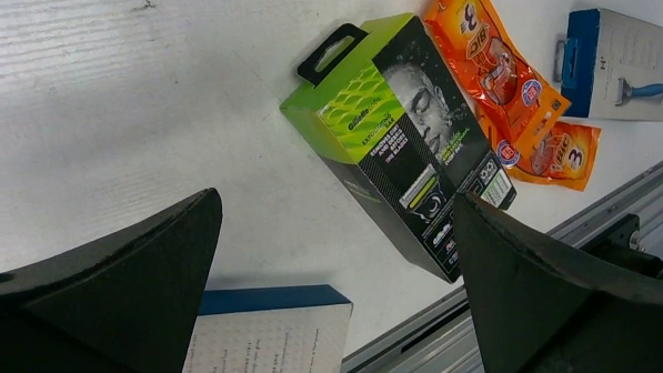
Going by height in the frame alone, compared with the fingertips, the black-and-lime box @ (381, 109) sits higher.
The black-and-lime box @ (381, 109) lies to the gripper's right.
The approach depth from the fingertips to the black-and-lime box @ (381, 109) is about 11.1 cm.
